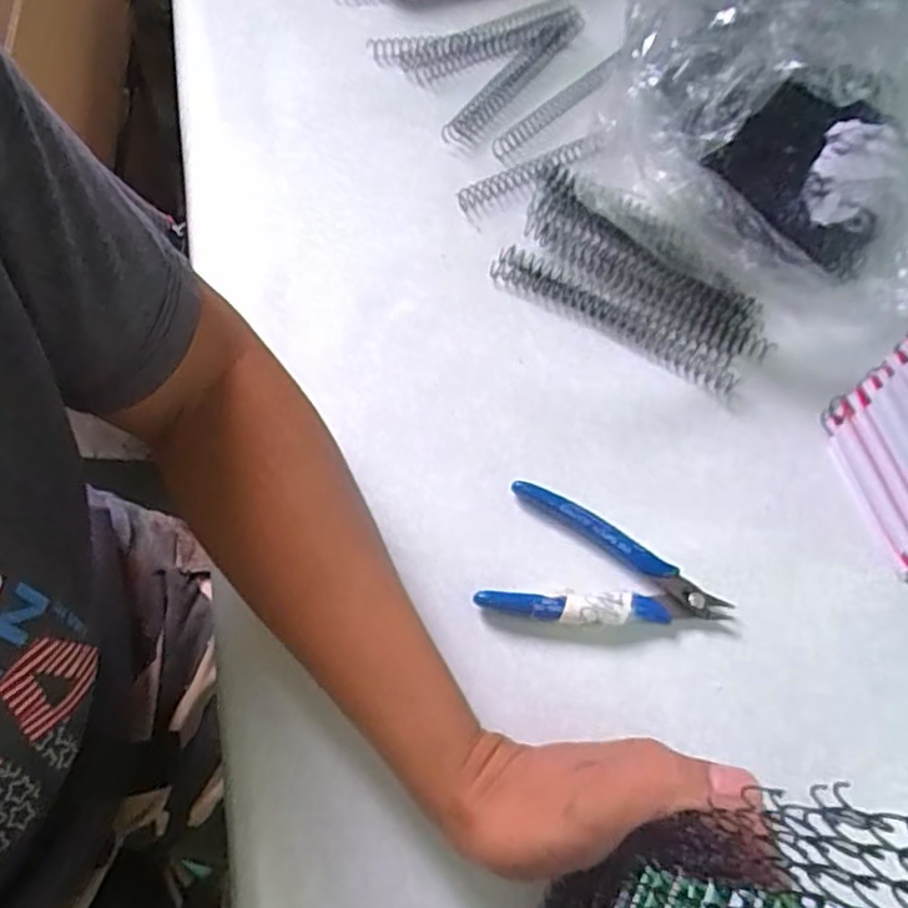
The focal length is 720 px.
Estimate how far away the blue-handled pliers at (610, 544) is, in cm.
36.1
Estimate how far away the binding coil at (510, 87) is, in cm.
51.6
